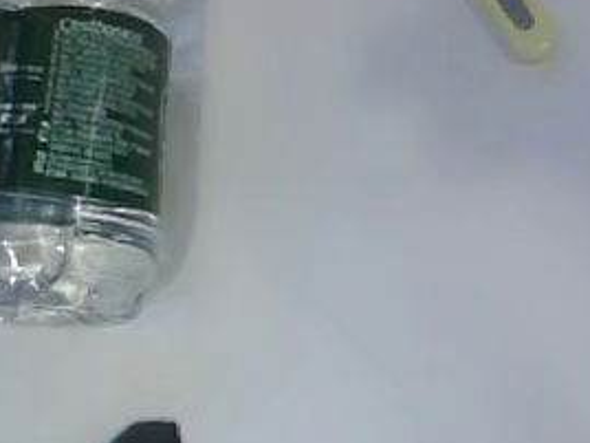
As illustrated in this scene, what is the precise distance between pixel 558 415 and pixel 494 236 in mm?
57

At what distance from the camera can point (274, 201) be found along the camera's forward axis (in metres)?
0.340

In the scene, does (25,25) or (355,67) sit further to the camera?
(355,67)

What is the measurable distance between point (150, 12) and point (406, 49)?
0.267 feet

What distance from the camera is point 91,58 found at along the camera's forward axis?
29.8cm

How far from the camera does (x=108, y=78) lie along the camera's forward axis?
0.981 feet

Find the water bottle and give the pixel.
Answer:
[62, 73]

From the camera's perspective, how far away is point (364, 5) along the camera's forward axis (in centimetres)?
34.8

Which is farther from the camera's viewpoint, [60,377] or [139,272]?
[60,377]

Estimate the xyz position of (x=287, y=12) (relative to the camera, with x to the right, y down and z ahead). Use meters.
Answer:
(-0.002, -0.068, 0.351)

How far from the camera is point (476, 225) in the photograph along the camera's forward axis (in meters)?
0.330

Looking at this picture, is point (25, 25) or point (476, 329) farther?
point (476, 329)

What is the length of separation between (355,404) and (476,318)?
0.147 feet

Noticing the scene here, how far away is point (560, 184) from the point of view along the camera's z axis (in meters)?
0.329

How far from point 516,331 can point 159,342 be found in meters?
0.109

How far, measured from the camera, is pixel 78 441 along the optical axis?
33.5cm

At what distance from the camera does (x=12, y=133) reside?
29.1cm

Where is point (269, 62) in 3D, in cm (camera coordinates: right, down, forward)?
(-0.8, -5.1, 34.9)
